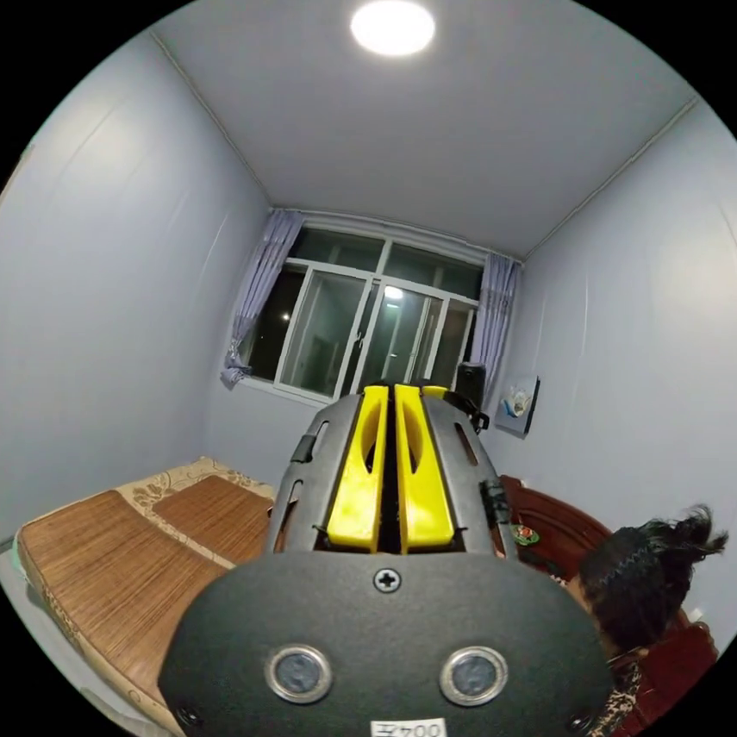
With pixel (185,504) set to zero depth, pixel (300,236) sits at 1.85 meters.
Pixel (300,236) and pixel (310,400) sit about 2.30 meters from each other.
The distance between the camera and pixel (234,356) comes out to 2.95 meters.
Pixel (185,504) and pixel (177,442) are 1.54 meters apart.
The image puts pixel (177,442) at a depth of 2.44 meters.
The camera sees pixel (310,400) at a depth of 2.97 meters.
